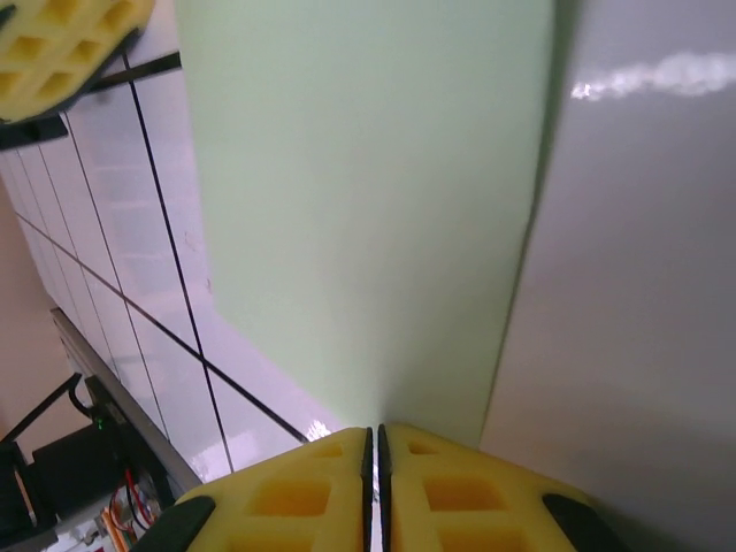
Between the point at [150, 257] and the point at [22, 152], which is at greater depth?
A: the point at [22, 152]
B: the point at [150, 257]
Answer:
A: the point at [22, 152]
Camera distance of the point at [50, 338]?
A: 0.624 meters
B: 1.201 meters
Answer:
A: 0.624 meters
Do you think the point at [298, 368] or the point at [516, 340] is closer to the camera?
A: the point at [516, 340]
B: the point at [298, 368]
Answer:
A: the point at [516, 340]
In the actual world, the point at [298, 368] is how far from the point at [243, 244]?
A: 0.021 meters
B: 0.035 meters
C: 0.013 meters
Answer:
B: 0.035 meters
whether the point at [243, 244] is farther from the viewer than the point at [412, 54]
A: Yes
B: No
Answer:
A: Yes
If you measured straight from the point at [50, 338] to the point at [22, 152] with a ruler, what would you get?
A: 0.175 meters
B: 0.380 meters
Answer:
B: 0.380 meters
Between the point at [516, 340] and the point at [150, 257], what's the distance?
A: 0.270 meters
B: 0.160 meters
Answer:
B: 0.160 meters
